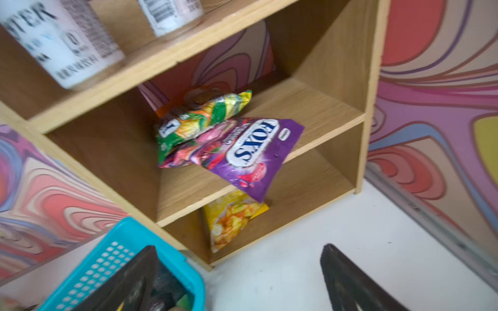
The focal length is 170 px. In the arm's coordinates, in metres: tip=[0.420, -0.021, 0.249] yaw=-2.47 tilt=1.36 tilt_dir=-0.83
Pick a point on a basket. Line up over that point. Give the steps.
Basket: pixel (126, 239)
Where the gripper would land: below the picture
Gap right in the picture: about -0.296 m
Gap up in the picture: about 0.134 m
Picture right, in the arm's axes = (cos(yaw), sin(yaw)) = (cos(-2.47), sin(-2.47)) = (-0.783, -0.622)
Picture up, in the arm's axes = (-sin(yaw), cos(yaw)) = (0.622, -0.783)
Move = gap right * picture right + gap up * picture up = -0.296 * (-0.783, -0.622) + 0.134 * (0.622, -0.783) = (0.315, 0.079) m
Target = tip + move = (0.420, -0.021) + (0.315, 0.079) = (0.735, 0.058) m
Distance to move = sqrt(0.315^2 + 0.079^2) = 0.325 m
Lined up before the move (within 0.02 m)? 0.325 >= 0.02, so no
